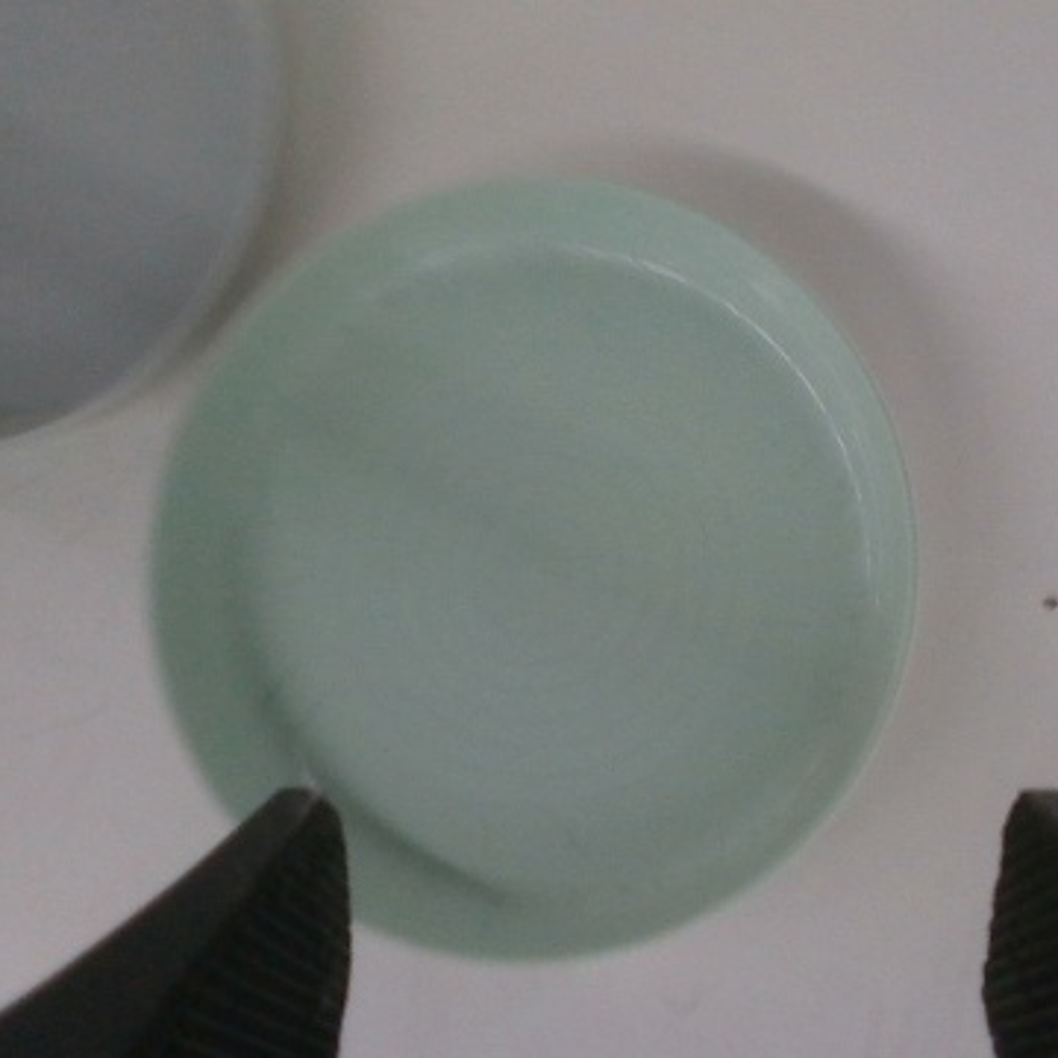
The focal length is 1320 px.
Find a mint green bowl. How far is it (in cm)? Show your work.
Pixel: (536, 527)
Edges: (533, 183), (533, 956)
Apparent size = 956 - 183 = 773 px
Actual size: about 18.2 cm
Depth = focal length * actual size / apparent size = 1320 * 18.2 / 773 = 31.1 cm
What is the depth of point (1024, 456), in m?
0.303
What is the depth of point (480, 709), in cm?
32.2
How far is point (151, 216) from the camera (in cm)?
36.5
